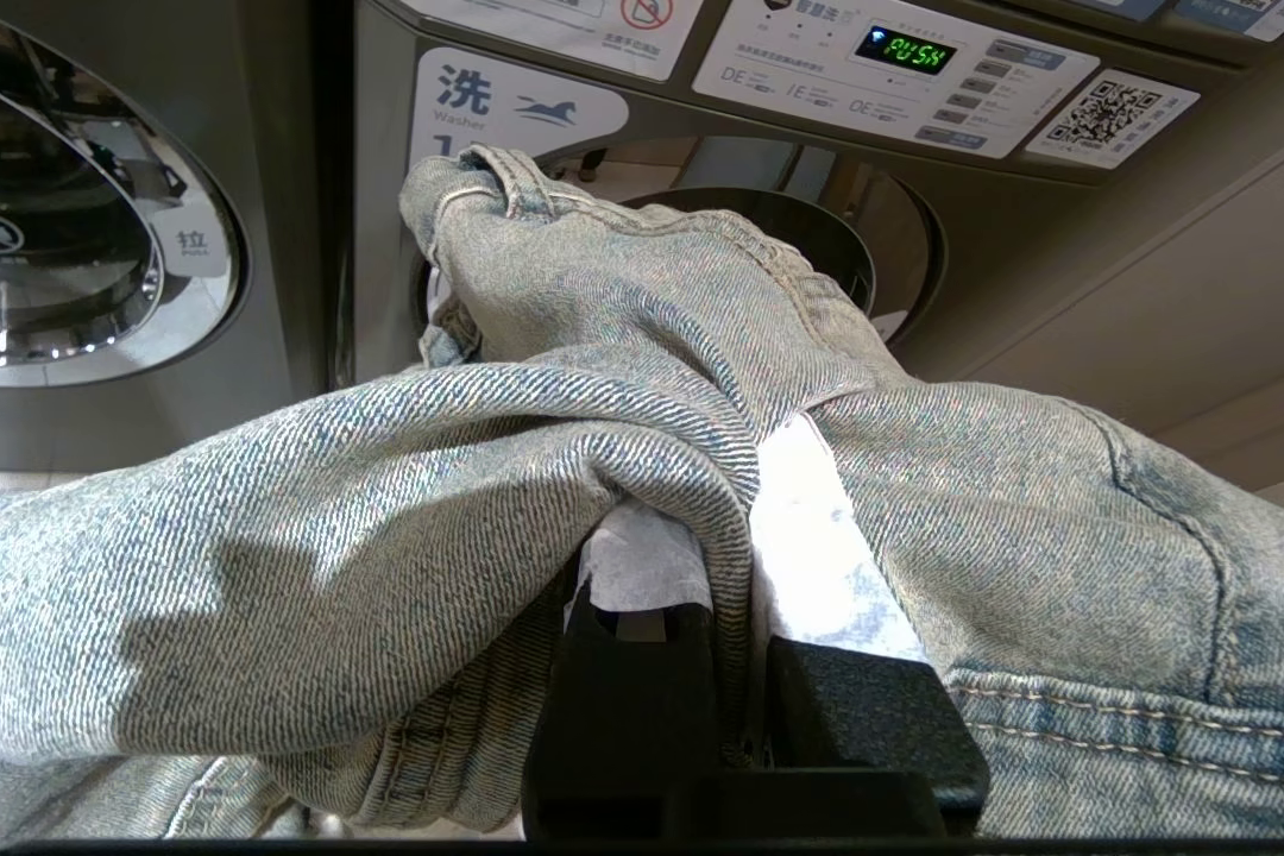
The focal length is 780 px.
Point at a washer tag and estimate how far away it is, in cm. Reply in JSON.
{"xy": [520, 111], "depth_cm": 56.3}
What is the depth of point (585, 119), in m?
0.57
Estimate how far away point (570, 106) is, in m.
0.56
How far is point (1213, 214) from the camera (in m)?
0.74
